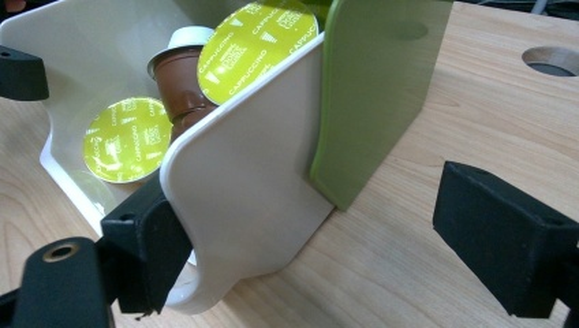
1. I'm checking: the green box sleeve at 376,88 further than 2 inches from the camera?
yes
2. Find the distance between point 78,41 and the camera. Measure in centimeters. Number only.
15.5
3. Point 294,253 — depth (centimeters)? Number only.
16.1
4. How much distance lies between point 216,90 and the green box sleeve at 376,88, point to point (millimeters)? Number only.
70
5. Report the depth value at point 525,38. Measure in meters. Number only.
0.283
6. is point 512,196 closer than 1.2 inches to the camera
no
